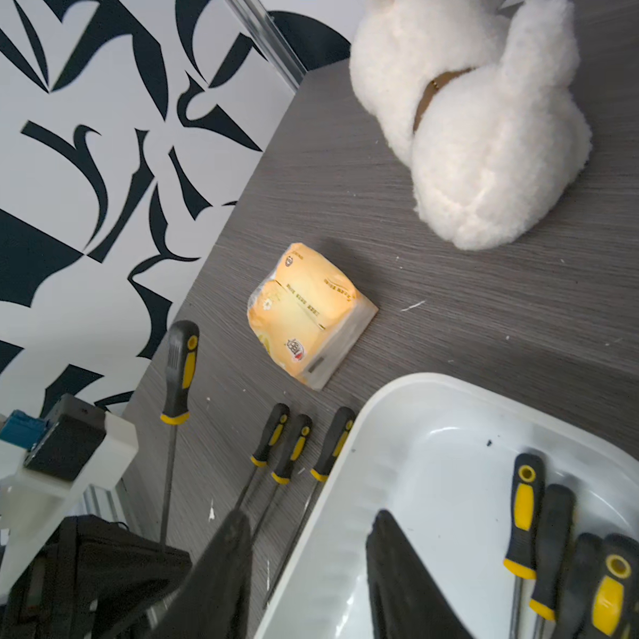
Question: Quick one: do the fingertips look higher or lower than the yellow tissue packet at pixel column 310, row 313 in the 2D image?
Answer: In the 2D image, the fingertips appear lower than the yellow tissue packet at pixel column 310, row 313.

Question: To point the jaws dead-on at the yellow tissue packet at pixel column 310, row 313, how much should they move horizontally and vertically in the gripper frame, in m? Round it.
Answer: It's 0.01 m to the left and 0.06 m down.

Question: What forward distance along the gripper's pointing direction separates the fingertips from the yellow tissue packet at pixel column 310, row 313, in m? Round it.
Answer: Something like 0.24 m.

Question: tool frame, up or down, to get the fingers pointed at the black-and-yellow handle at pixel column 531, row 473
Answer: Move the gripper down.

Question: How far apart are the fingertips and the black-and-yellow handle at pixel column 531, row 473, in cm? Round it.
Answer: About 17 cm.

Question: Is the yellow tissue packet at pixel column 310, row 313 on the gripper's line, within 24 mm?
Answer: no

